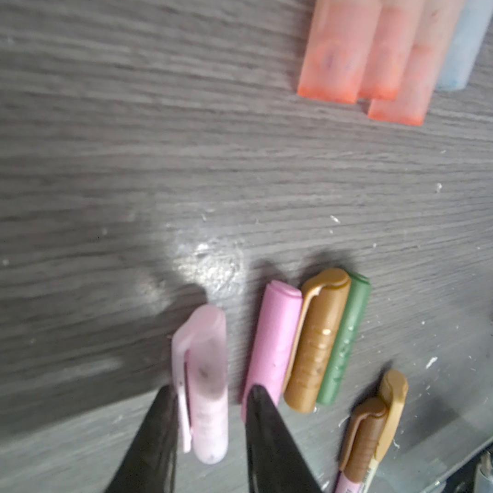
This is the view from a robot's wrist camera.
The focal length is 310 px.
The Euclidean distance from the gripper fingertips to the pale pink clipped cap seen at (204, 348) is 18 millimetres.
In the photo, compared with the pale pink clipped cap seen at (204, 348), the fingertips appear lower.
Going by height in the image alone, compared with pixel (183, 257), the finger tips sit lower.
